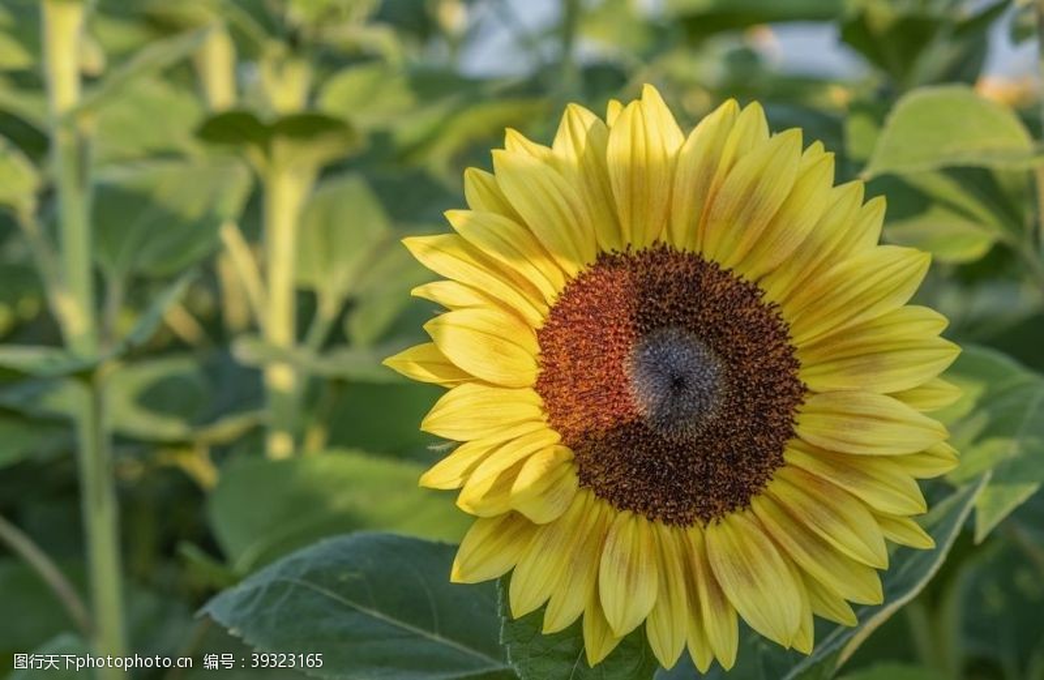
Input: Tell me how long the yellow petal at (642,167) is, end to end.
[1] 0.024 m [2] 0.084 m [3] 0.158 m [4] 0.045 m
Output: 4
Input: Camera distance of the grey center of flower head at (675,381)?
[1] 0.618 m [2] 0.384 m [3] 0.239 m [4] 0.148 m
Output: 1
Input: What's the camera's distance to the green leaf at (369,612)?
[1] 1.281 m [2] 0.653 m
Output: 2
